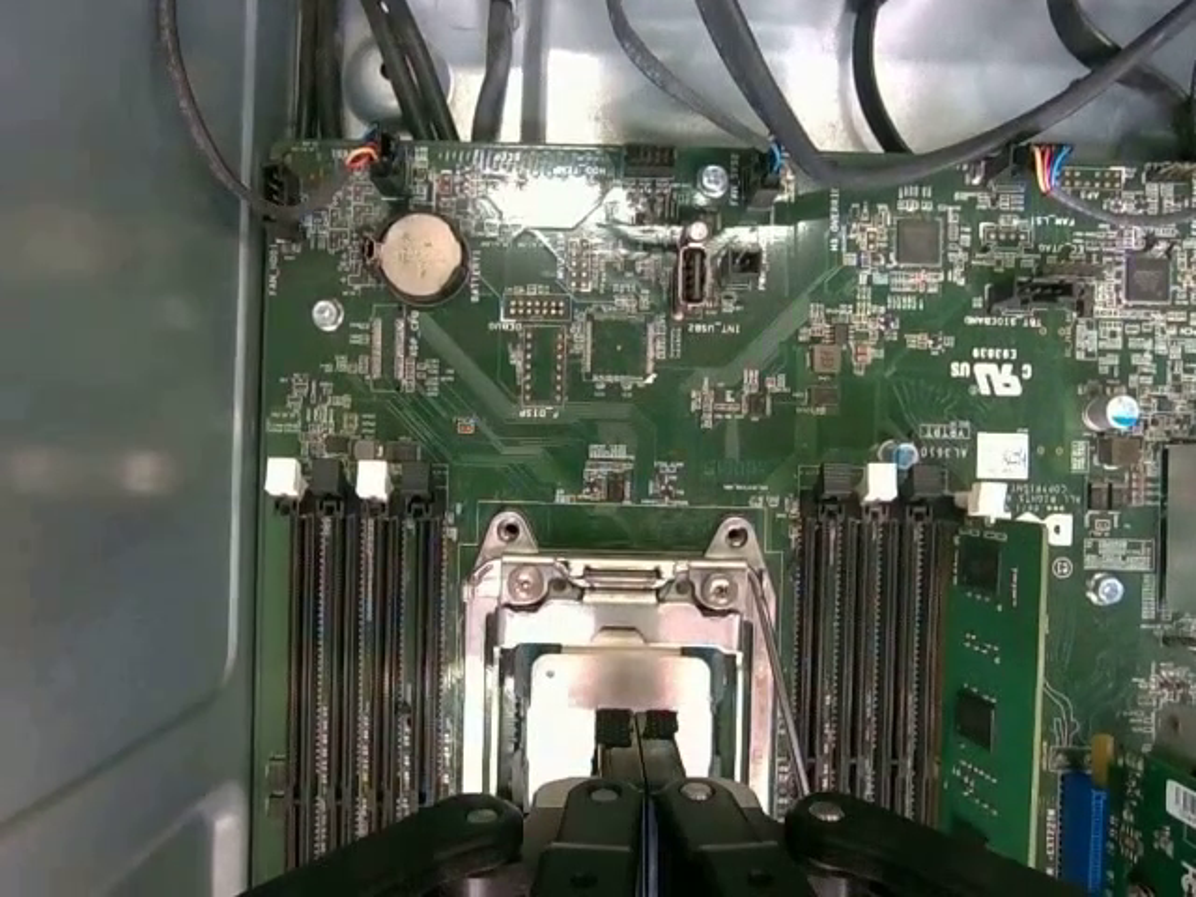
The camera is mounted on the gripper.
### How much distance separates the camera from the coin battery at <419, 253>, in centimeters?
17.7 cm.

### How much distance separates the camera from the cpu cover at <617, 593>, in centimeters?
17.7 cm.

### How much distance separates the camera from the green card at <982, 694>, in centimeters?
16.3 cm.

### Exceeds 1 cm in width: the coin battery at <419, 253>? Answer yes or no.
Yes.

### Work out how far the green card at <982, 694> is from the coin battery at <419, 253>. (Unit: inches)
6.4 in.

